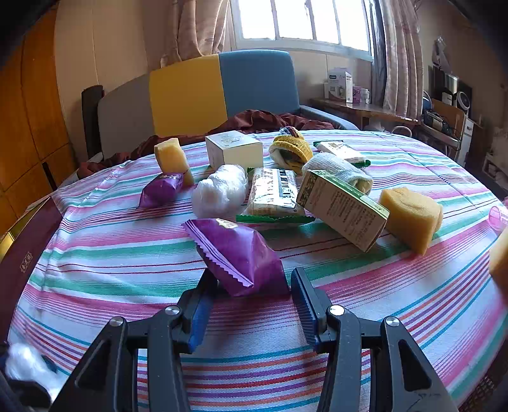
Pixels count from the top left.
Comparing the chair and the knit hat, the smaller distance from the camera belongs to the knit hat.
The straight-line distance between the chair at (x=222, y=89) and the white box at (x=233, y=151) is 796 millimetres.
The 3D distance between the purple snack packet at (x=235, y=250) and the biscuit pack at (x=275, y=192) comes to 95 millimetres.
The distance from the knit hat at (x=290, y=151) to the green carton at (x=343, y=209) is 142 millimetres.
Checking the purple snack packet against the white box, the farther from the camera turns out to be the white box.
